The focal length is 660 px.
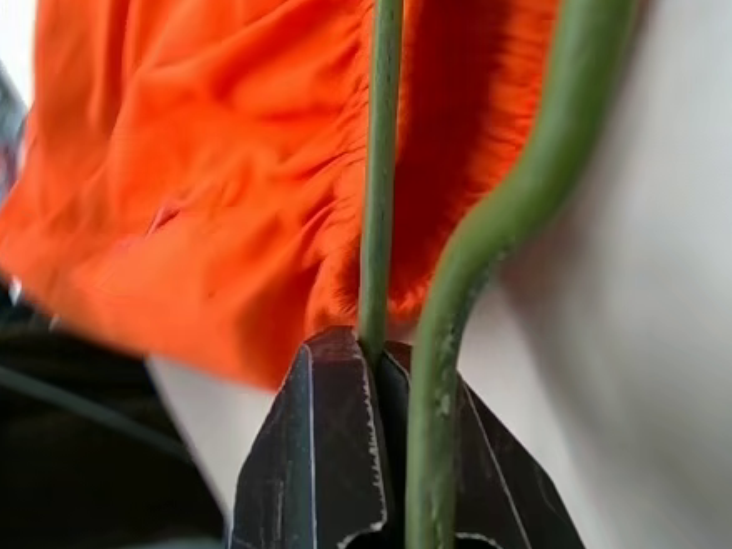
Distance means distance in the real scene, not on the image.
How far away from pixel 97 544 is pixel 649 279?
2.711ft

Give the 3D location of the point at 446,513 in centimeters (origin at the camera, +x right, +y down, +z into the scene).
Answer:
(0.7, 2.2, 5.9)

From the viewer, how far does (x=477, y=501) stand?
0.06 meters

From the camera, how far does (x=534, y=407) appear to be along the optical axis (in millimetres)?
133

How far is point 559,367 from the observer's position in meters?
0.13

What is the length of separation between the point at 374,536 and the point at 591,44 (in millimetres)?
46

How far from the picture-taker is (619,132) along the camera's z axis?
12.0 centimetres

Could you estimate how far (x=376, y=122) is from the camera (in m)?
0.09

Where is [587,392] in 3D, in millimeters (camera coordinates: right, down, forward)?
(41, 22, 124)

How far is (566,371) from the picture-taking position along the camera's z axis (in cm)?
12.7

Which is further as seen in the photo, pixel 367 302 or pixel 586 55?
pixel 367 302

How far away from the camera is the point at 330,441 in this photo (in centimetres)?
6.5

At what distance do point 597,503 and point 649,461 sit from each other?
1.4 centimetres

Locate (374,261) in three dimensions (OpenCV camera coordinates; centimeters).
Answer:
(0.1, -0.2, 9.0)

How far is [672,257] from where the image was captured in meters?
0.11

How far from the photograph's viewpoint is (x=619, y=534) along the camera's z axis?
0.12m

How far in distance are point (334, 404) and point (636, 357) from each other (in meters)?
0.07

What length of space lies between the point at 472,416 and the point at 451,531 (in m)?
0.01
